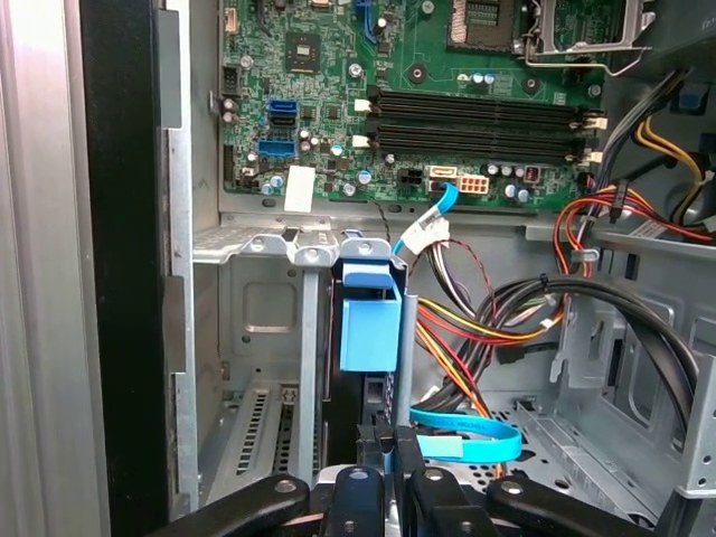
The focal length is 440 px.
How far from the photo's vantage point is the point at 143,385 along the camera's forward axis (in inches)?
5.34

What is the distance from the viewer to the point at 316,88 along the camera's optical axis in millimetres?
271

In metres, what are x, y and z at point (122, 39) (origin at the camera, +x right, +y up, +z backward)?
(-0.063, 0.063, -0.118)

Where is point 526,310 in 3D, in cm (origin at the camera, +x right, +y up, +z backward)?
(11.6, -2.5, -30.4)

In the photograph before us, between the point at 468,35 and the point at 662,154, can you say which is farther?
the point at 662,154

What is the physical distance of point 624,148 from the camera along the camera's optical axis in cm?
30.5

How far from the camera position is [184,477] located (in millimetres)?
149

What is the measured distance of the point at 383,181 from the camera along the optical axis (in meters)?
0.284

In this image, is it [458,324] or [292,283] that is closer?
[458,324]

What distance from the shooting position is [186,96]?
12.9 cm

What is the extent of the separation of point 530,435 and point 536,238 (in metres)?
0.134

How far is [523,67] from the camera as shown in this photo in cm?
28.0

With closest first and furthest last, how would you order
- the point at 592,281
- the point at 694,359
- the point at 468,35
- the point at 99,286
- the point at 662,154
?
the point at 99,286, the point at 694,359, the point at 592,281, the point at 468,35, the point at 662,154

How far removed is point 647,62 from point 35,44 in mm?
372

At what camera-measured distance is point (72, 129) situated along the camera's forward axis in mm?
277

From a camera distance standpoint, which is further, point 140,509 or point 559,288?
point 559,288

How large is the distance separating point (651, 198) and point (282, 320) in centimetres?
28.0

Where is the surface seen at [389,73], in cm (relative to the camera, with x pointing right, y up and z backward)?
(2.0, 12.5, -27.3)

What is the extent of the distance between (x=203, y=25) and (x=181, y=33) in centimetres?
12.7

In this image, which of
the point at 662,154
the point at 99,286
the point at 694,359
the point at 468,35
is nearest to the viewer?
the point at 99,286

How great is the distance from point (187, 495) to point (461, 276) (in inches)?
8.80

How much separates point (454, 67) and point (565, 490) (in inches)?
10.09

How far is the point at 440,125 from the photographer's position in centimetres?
27.8
